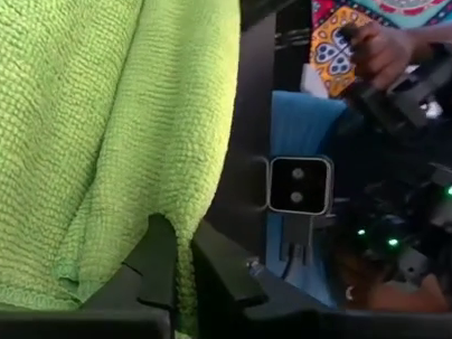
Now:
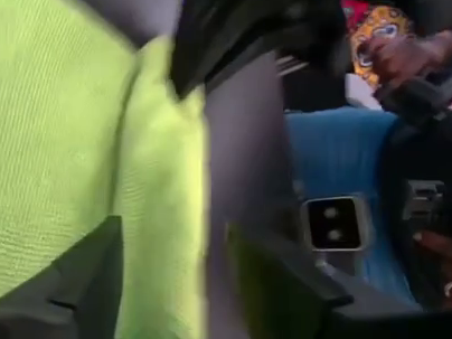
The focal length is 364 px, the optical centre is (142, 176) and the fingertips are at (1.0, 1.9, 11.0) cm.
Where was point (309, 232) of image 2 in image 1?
[269, 191]
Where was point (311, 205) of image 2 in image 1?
[278, 163]
